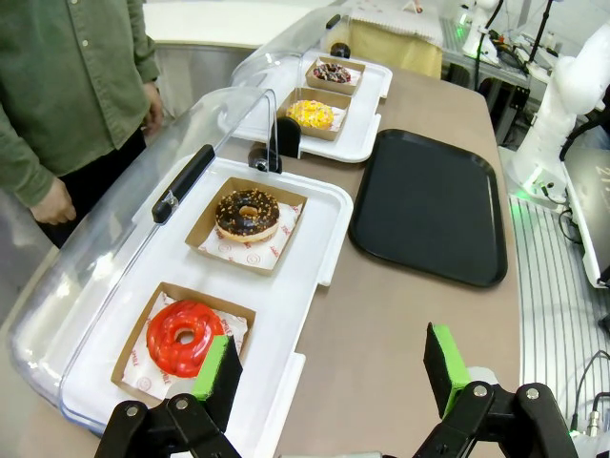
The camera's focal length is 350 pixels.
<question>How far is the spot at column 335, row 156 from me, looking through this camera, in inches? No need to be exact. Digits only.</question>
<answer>24</answer>
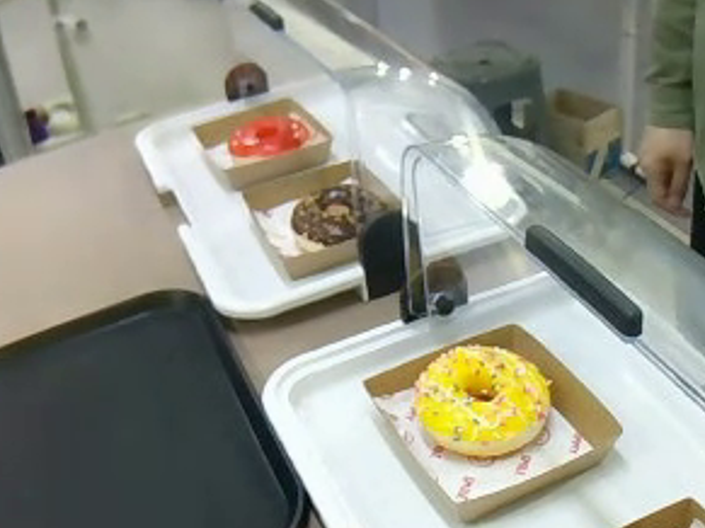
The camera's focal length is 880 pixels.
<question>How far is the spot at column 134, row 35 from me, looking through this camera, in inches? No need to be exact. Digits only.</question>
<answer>123</answer>
